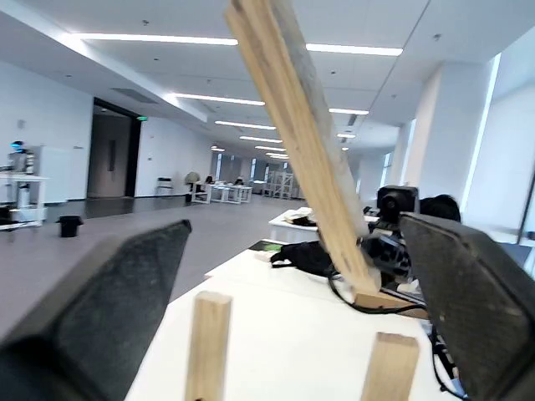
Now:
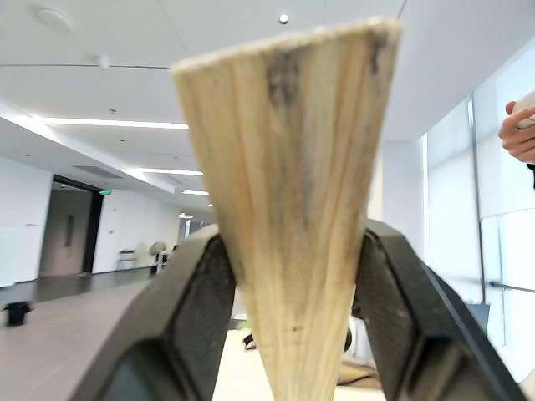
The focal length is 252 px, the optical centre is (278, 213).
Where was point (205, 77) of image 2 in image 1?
moved
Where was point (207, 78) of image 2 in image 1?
moved
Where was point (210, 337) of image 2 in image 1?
on the gripper
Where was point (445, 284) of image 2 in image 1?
on the gripper
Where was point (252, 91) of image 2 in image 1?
moved
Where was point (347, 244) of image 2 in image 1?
moved
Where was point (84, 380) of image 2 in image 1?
on the gripper
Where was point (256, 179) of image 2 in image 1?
moved
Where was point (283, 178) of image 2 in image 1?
out of view
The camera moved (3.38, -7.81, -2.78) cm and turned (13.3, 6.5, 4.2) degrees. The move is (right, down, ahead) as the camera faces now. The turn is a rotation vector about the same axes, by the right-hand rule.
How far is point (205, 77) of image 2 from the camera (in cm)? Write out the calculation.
In image 1: it moved, so can't triangulate
Estimated depth ~ 5.3 cm
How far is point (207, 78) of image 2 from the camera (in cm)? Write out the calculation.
In image 1: it moved, so can't triangulate
Estimated depth ~ 5.3 cm
